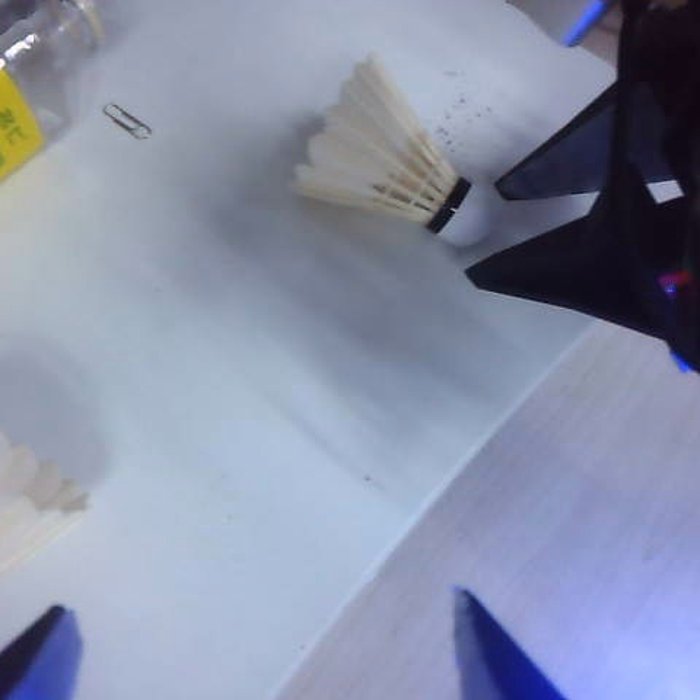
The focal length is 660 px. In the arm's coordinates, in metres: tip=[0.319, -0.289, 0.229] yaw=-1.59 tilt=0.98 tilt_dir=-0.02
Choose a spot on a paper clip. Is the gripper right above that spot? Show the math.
Paper clip: pixel (126, 118)
Where the gripper would land: (290, 660)
Offset right in the image ≈ -0.091 m
Offset up in the image ≈ 0.234 m
Image right, in the arm's axes = (cos(yaw), sin(yaw)) = (cos(-1.59), sin(-1.59)) = (-0.019, -1.000)
Image up, in the arm's axes = (-sin(yaw), cos(yaw)) = (1.000, -0.019)
Move = offset right * image right + offset up * image up = -0.091 * (-0.019, -1.000) + 0.234 * (1.000, -0.019) = (0.236, 0.087) m
Goal = tip + move = (0.319, -0.289) + (0.236, 0.087) = (0.555, -0.202) m
Distance to move = sqrt(0.236^2 + 0.087^2) = 0.252 m
Lined up (within 0.02 m)? 0.252 >= 0.02, so no
